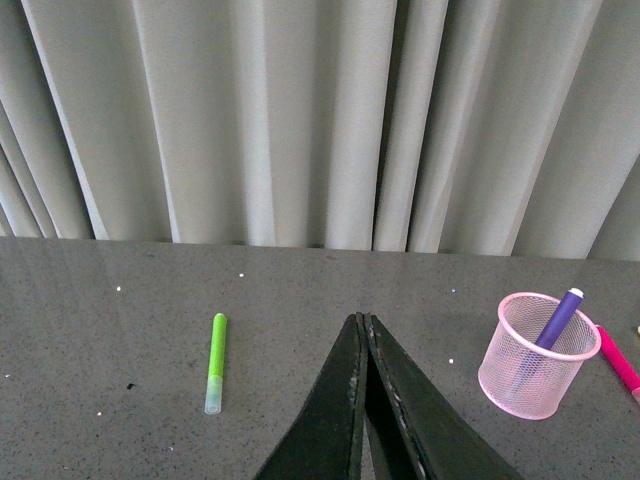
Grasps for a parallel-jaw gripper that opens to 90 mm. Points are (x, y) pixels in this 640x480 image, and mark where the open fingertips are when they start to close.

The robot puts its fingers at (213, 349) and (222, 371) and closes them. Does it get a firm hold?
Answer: No

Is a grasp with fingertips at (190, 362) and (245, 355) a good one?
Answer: Yes

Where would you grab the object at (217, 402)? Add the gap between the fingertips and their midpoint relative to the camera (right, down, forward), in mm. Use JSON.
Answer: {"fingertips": [[201, 361], [234, 359]], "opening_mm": 36, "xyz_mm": [-114, 128, 445]}

